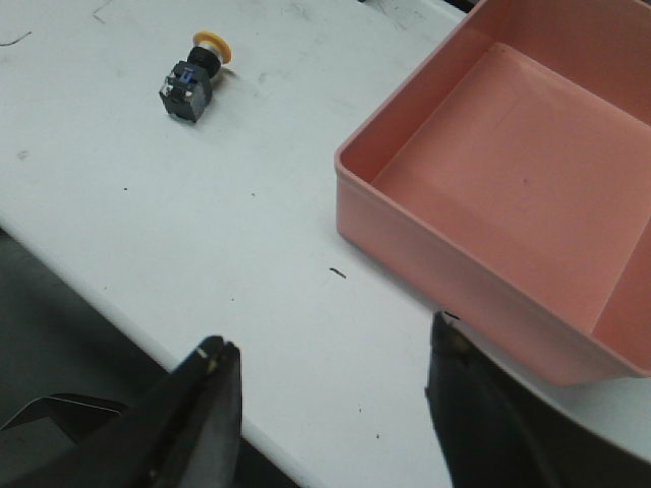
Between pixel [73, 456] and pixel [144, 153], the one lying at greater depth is pixel [144, 153].
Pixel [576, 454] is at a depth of 6.5 centimeters.
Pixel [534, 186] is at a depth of 46.0 centimeters.
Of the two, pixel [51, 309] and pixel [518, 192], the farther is pixel [51, 309].
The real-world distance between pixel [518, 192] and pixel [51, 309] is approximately 100.2 centimeters.
